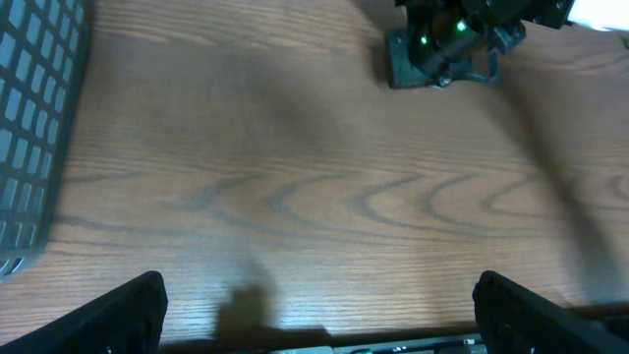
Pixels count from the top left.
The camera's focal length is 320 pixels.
Can you estimate how far the spot at pixel (484, 127) is from the spot at pixel (343, 220)?
A. 26.9 cm B. 16.5 cm C. 43.7 cm
A.

Can you estimate how far the spot at pixel (67, 23) is from the spot at pixel (293, 131)?
A. 27.2 cm B. 16.1 cm
A.

Can you estimate how far the spot at pixel (292, 131) is from the spot at pixel (387, 332)?
A. 28.5 cm B. 56.3 cm C. 111.3 cm
A.

